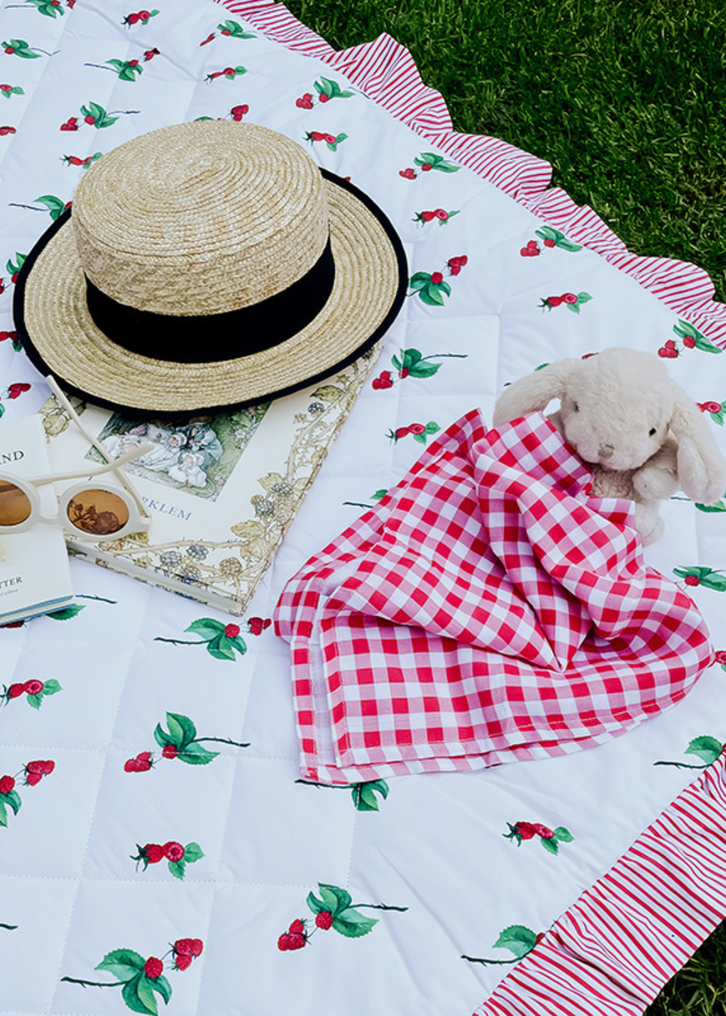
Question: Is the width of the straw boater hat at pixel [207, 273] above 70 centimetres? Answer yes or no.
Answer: No.

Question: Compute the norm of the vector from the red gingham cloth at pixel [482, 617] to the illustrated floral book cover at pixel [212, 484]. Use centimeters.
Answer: 25.5 centimetres.

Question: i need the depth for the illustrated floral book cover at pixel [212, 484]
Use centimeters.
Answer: 118.6 centimetres.

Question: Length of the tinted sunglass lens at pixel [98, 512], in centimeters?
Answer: 4.9 centimetres.

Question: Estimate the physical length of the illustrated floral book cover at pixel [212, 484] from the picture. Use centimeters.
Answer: 28.9 centimetres.

